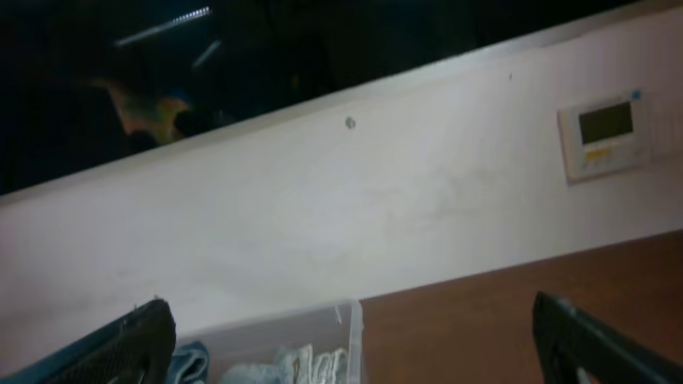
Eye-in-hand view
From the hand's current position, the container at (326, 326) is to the left.
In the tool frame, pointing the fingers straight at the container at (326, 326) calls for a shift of 1.6 centimetres left and 25.2 centimetres down.
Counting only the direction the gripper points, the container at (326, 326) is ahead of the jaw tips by 24.0 centimetres.
